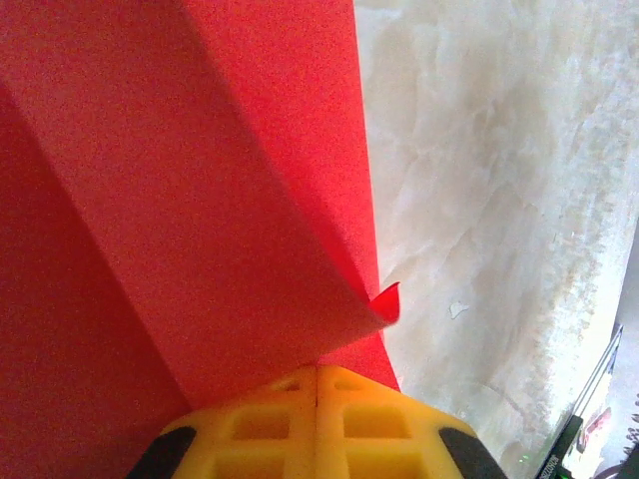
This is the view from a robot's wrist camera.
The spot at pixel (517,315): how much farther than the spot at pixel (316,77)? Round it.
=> about 13cm
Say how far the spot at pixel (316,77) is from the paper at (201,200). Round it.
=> about 3cm
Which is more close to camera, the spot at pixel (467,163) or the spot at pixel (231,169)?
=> the spot at pixel (231,169)
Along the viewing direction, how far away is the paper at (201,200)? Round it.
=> about 6cm
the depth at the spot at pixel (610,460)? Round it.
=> about 58cm
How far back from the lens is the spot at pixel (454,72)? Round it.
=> about 11cm
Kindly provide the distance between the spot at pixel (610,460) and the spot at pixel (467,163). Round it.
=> about 69cm
